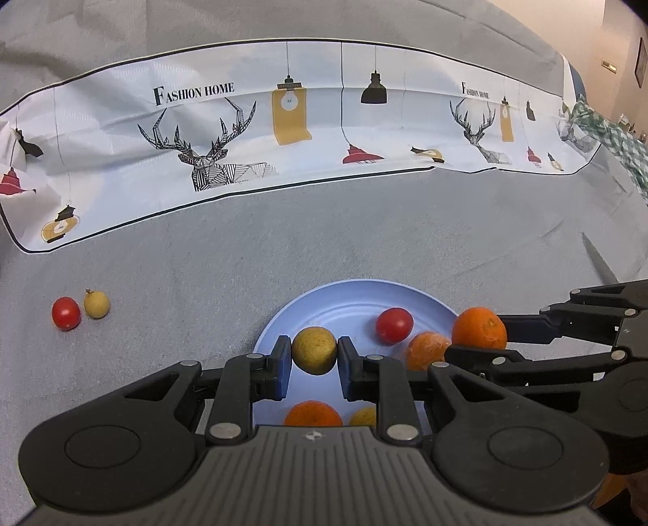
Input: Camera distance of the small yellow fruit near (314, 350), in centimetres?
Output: 13.2 cm.
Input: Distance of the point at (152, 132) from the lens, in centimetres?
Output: 37.2 cm.
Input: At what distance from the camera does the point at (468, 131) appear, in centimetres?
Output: 61.4 cm.
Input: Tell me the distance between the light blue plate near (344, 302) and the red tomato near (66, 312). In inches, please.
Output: 10.5 in.
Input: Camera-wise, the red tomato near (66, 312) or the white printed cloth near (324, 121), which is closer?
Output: The red tomato.
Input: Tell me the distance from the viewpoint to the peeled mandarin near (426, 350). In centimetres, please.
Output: 21.5 cm.
